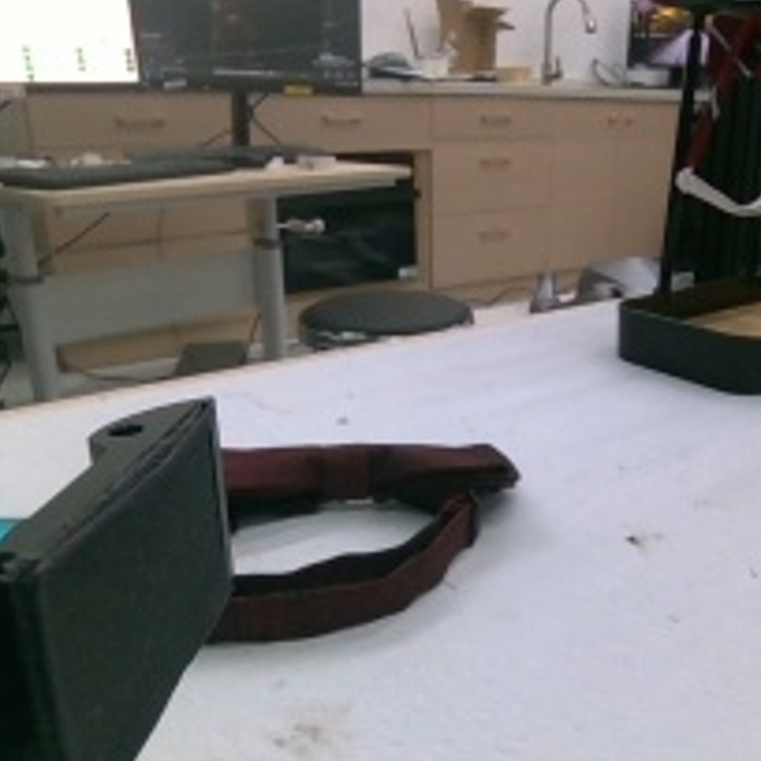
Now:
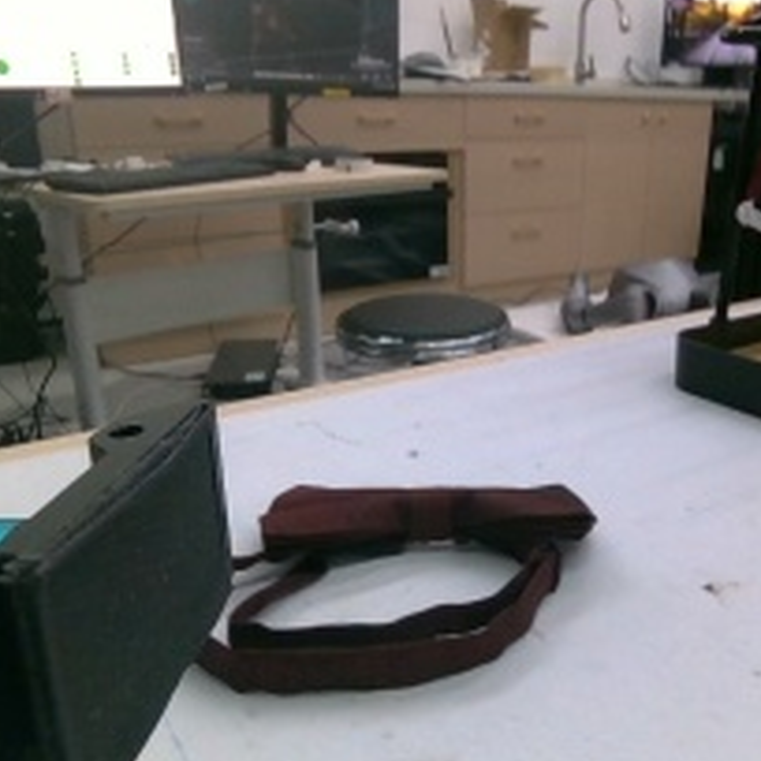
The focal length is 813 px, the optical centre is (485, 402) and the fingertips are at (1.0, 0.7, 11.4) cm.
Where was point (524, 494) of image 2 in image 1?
[445, 450]
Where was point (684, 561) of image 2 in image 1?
[609, 515]
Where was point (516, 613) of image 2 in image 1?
[426, 564]
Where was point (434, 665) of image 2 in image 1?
[336, 616]
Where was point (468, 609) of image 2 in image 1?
[373, 558]
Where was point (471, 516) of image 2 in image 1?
[388, 472]
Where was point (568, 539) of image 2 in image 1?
[486, 491]
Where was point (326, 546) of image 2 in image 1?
[235, 503]
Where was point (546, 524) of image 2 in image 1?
[463, 476]
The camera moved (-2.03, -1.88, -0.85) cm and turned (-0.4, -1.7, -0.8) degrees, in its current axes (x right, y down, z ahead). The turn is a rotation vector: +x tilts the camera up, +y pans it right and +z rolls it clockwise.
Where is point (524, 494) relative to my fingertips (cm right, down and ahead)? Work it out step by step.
Match in image 1: (445, 450)
Lens distortion: small
Without the rotation = (445, 450) rotated by (0.4, 1.7, 0.8) degrees = (469, 444)
Disparity in x = 469 − 524 = -55 px
Pixels from centre = 469 − 485 = -16 px
Depth = (focal length × move right − pixels from centre × move ahead) ÷ disparity = (813 × (-2.03) − (-16) × (-0.85)) ÷ (-55) = (-1650.39 − 13.6) ÷ (-55) = -1663.99 ÷ (-55) = 30.3 cm
Right of the camera = (x − centre x) × depth ÷ focal length = (524 − 485) × 30.3 ÷ 813 = 1.5 cm
Down from the camera = (y − centre y) × depth ÷ focal length = (494 − 402) × 30.3 ÷ 813 = 3.4 cm
From the fingertips = (right, down, depth) − fingertips = (1.5, 3.4, 30.3) − (1.0, 0.7, 11.4) = (0.5, 2.7, 18.9) cm
Between the fingers? no
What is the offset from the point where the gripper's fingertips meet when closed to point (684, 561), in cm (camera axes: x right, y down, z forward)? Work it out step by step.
Match in image 1: (609, 515)
Lens distortion: small
Without the rotation = (609, 515) rotated by (0.4, 1.7, 0.8) degrees = (632, 512)
Disparity in x = 632 − 684 = -52 px
Pixels from centre = 632 − 485 = 147 px
Depth = (focal length × move right − pixels from centre × move ahead) ÷ disparity = (813 × (-2.03) − 147 × (-0.85)) ÷ (-52) = (-1650.39 − (-124.95)) ÷ (-52) = -1525.44 ÷ (-52) = 29.3 cm
Right of the camera = (x − centre x) × depth ÷ focal length = (684 − 485) × 29.3 ÷ 813 = 7.2 cm
Down from the camera = (y − centre y) × depth ÷ focal length = (561 − 402) × 29.3 ÷ 813 = 5.7 cm
From the fingertips = (right, down, depth) − fingertips = (7.2, 5.7, 29.3) − (1.0, 0.7, 11.4) = (6.2, 5.0, 17.9) cm
Between the fingers? no
